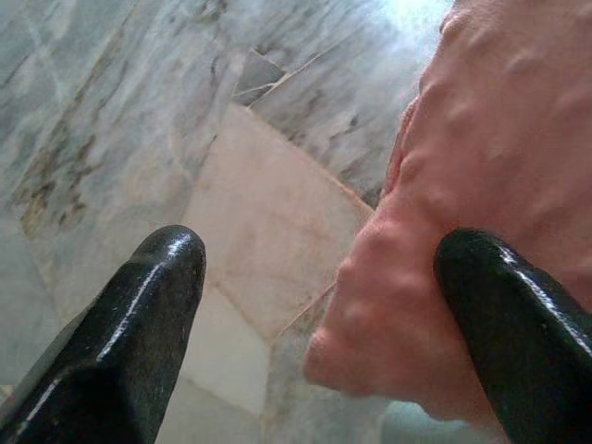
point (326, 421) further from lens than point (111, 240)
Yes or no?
no
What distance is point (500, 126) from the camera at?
0.105 metres
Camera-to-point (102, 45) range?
0.775 metres
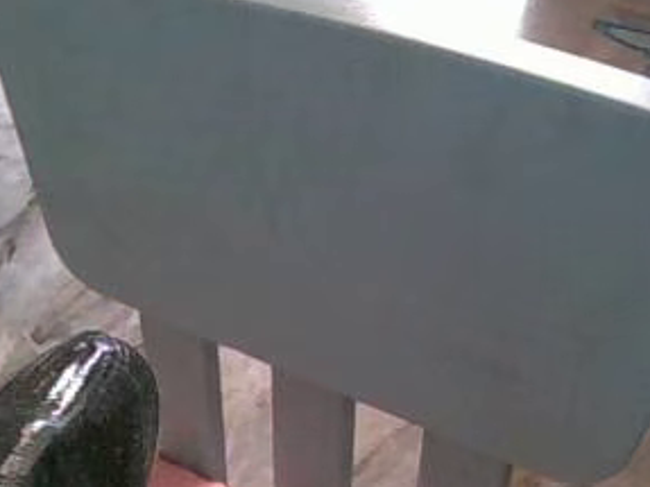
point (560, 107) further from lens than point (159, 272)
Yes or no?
no
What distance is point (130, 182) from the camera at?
0.444 metres
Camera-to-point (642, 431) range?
0.356 metres
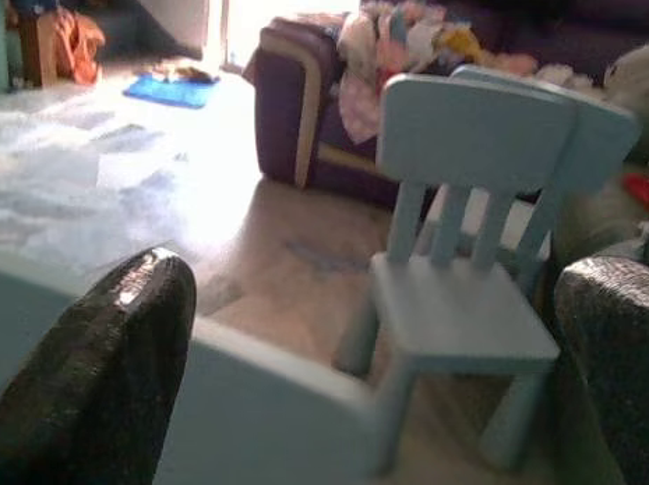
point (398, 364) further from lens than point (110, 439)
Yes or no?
yes
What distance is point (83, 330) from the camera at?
0.073 metres
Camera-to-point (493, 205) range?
1.076 metres
